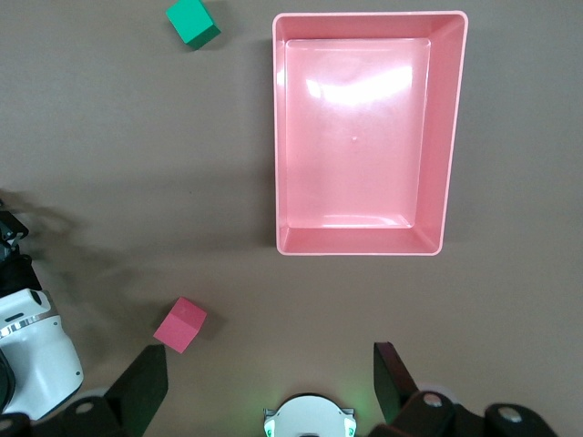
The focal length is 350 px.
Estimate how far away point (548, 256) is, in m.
0.61
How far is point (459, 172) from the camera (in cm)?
57.7
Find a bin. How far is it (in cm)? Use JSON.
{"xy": [452, 136], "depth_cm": 47.1}
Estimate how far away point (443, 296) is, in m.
0.64
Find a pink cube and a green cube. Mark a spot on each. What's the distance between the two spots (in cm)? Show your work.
Pink cube: at (178, 323), depth ≈ 61.1 cm
Green cube: at (192, 22), depth ≈ 47.8 cm
Difference in the image plane ≈ 45.5 cm
Depth difference = 61.1 - 47.8 = 13.3 cm
Distance = √(difference in the image plane² + depth difference²) = √(45.5² + 13.3²) = 47.4 cm
